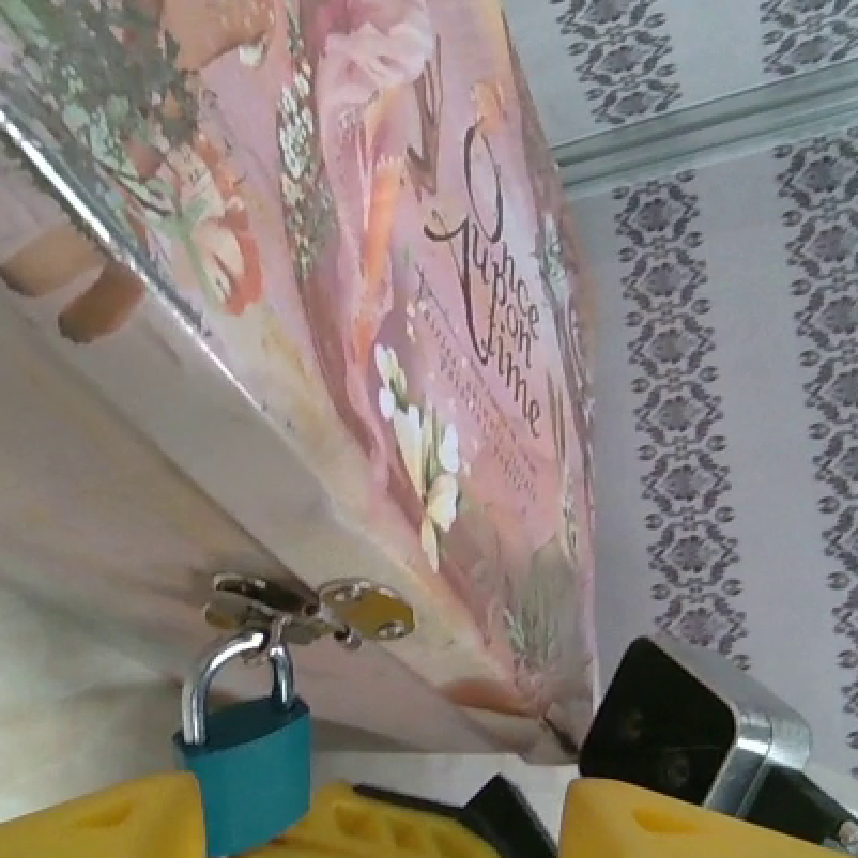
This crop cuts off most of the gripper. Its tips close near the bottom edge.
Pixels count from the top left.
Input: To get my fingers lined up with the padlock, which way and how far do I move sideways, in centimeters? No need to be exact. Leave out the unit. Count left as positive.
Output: 2
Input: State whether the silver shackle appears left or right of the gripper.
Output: left
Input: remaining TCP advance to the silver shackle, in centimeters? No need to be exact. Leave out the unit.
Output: 5
